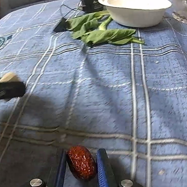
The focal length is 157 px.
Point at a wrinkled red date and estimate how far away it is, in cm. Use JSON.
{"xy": [81, 163], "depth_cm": 10.9}
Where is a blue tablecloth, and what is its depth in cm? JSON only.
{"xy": [131, 101], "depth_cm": 16.0}
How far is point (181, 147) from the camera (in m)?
0.118
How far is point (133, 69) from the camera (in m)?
0.188
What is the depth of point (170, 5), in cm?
19.9
